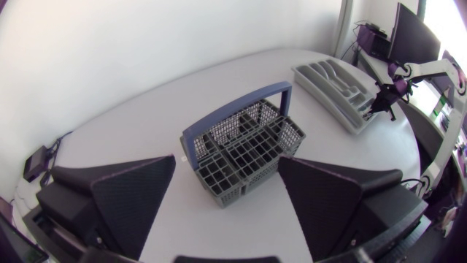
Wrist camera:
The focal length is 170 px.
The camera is 38.5 cm above the work surface.
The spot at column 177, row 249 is 0.0 cm above the work surface.
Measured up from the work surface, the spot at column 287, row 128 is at 11.9 cm.
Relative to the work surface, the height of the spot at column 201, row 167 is 11.9 cm.
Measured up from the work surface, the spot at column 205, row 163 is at 12.0 cm.
